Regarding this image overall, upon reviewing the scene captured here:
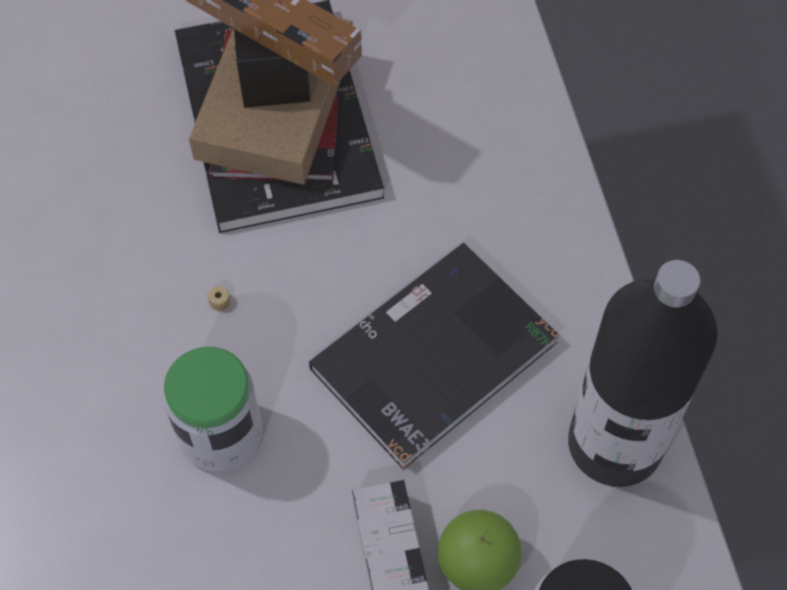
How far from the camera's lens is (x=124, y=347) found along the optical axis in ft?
4.238

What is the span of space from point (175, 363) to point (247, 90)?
0.989ft

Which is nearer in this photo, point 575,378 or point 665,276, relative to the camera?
point 665,276

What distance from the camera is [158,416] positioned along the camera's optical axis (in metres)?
1.259

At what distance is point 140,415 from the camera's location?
125.9cm

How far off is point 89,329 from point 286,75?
30.6 cm

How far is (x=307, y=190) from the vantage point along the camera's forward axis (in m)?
1.352

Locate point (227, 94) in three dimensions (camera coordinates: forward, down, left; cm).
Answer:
(134.6, -19.8, 16.4)

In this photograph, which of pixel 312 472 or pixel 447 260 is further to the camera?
pixel 447 260

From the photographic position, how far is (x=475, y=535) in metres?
1.137

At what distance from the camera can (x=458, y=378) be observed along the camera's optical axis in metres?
1.258

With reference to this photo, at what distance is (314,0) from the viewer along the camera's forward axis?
149.0 cm

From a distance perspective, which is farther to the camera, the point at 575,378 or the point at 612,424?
the point at 575,378

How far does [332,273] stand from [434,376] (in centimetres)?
15.5

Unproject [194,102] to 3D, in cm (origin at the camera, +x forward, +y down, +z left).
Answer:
(140.2, -19.8, 20.5)

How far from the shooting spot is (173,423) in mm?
1161

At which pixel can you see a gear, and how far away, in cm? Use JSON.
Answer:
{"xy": [219, 298], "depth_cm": 130.1}

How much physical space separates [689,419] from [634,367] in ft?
3.544

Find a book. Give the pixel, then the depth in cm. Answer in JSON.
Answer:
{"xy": [433, 354], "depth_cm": 126.9}
